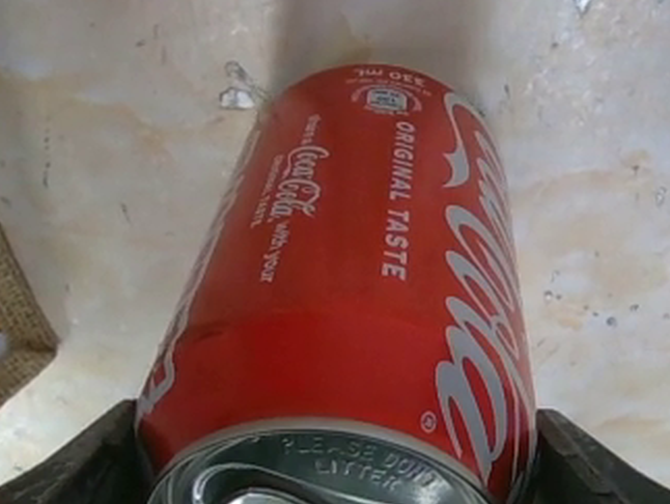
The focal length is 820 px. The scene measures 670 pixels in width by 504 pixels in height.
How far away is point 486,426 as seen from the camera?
113mm

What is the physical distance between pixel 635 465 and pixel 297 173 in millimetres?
178

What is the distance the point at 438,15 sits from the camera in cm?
18.8

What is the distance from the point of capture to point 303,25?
192mm

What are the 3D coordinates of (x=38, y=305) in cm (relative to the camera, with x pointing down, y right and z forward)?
(1.6, -8.8, 24.5)

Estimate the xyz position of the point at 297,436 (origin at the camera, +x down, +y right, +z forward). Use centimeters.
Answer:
(2.4, -0.5, 10.4)

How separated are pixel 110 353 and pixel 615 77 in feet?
0.547

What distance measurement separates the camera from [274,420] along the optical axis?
0.104m

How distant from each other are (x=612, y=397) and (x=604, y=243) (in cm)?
5.8

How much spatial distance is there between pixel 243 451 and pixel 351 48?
0.377 ft

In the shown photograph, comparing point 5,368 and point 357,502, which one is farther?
point 5,368

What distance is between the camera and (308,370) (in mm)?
108

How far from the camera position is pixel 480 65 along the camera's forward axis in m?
0.193

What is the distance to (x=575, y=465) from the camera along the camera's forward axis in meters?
0.109

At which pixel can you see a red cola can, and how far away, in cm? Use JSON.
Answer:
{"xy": [372, 297], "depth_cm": 11.8}

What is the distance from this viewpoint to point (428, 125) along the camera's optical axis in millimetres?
169

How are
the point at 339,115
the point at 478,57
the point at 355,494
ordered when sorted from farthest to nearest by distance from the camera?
the point at 478,57 > the point at 339,115 > the point at 355,494

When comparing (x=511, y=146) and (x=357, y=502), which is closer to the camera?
(x=357, y=502)
